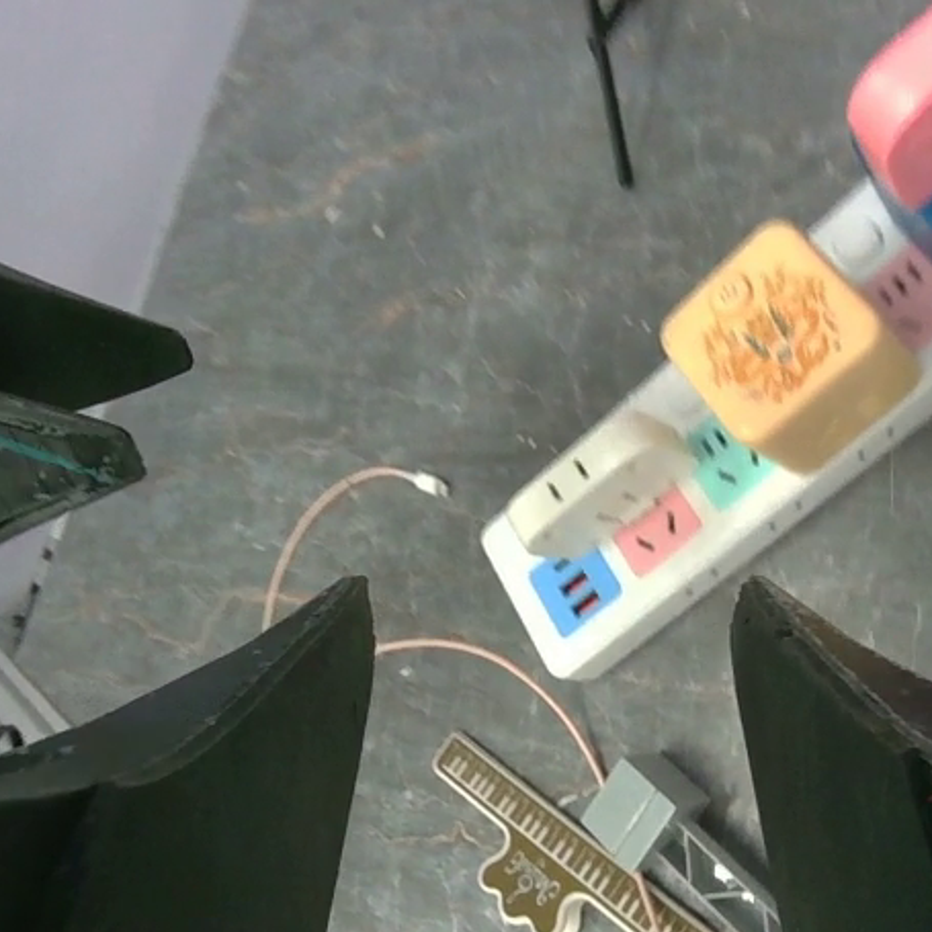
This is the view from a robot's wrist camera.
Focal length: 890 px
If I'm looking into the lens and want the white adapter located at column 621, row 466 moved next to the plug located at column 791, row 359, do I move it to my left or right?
left
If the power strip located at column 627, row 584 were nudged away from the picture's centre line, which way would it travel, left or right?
right
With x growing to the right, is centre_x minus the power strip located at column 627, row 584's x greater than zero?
no
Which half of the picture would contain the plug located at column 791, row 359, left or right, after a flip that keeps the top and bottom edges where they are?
left
